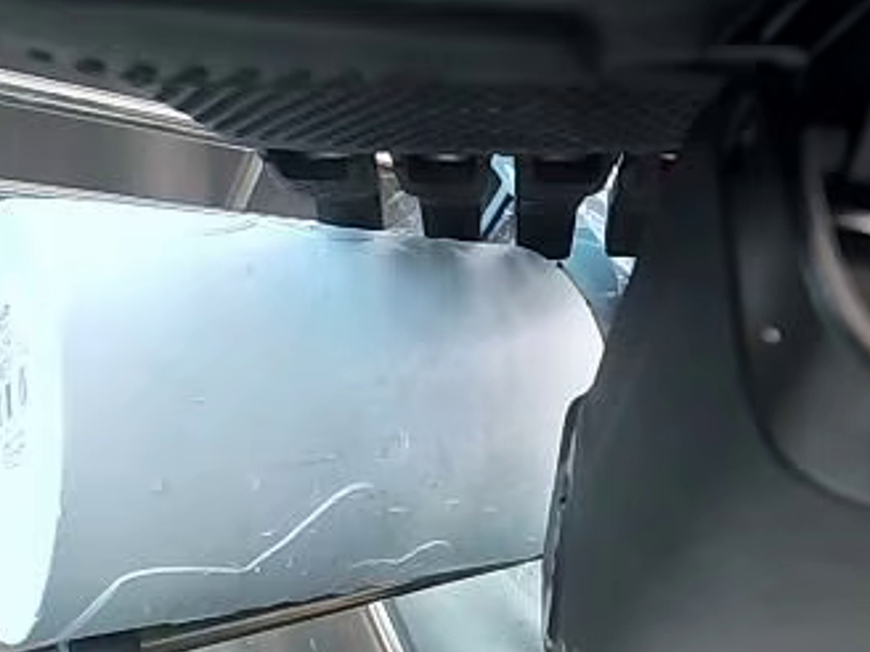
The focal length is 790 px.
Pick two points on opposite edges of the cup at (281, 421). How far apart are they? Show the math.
Real size ≈ 5.2 cm
Edges: (281, 221), (281, 602)
Size in pixels = 602 - 221 = 381 px
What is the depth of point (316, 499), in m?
0.103
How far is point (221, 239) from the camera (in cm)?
10.4
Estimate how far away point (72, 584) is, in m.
0.093
